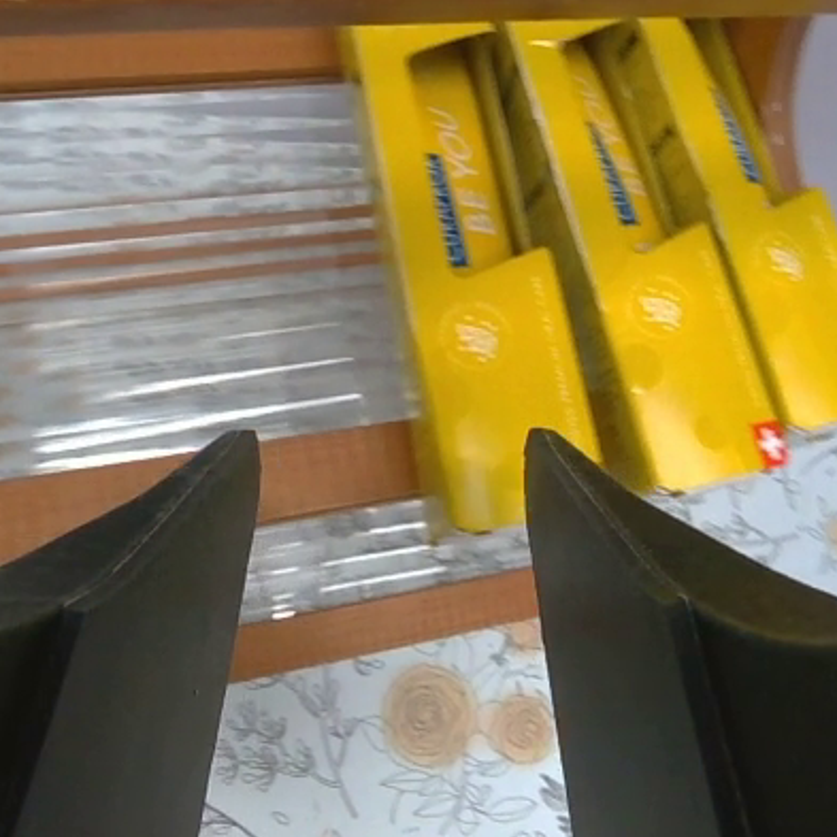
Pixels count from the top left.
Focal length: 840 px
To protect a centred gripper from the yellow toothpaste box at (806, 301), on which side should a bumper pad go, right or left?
right
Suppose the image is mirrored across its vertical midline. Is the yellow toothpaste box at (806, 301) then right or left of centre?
left
